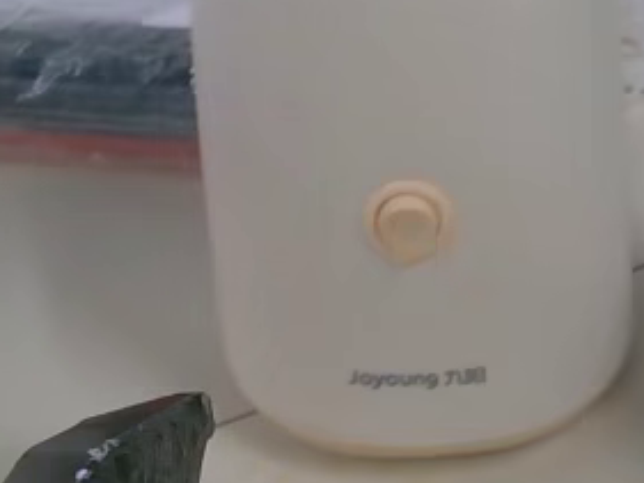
Less than 50 cm between the lens and the point at (415, 143)? (yes/no) Answer: yes
Camera distance of the point at (422, 129) in centimeters? Answer: 23.0
The point at (422, 463) is how far from the camera in centimeters? Answer: 26.8
